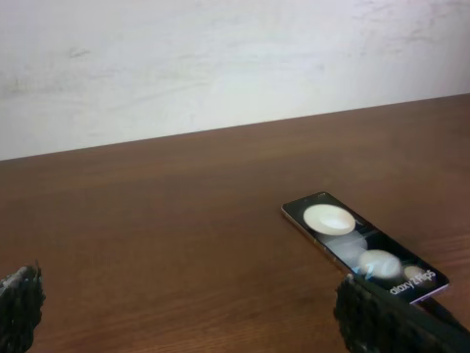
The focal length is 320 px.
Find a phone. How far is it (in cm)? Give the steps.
Pixel: (358, 245)
Edge pixels: (294, 201), (428, 295)
Span in pixels = √((428 − 294)² + (295 − 201)²) = 164 px
Actual span ≈ 16.5 cm
Depth = focal length × actual span / span in pixels = 320 × 16.5 / 164 = 32.2 cm
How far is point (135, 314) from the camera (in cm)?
28.5
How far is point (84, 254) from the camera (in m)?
0.36
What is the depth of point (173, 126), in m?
0.62
